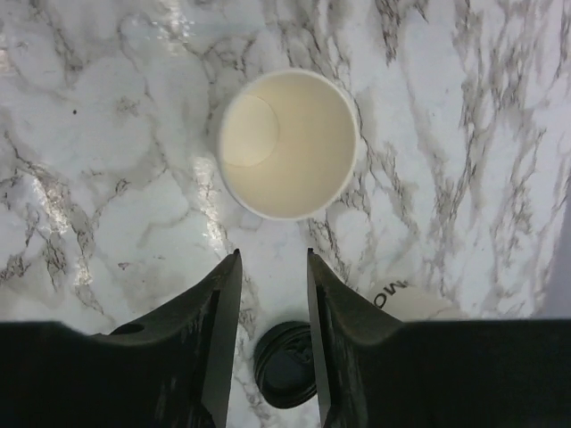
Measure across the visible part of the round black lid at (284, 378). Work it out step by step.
Real span ≈ 9.2 cm
Opposite edges: (279, 324), (288, 408)
Span in the image = √((288 - 279)² + (408 - 324)²) = 84 px
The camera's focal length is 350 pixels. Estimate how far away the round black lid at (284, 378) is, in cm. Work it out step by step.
Distance from the camera = focal length × real span / span in the image = 350 × 9.2 / 84 = 38.3 cm
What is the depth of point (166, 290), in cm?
31.8
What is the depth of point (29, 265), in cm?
26.9
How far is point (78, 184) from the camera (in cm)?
26.4
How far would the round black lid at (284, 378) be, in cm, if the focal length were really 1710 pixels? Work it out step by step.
Distance from the camera = focal length × real span / span in the image = 1710 × 9.2 / 84 = 187.3 cm
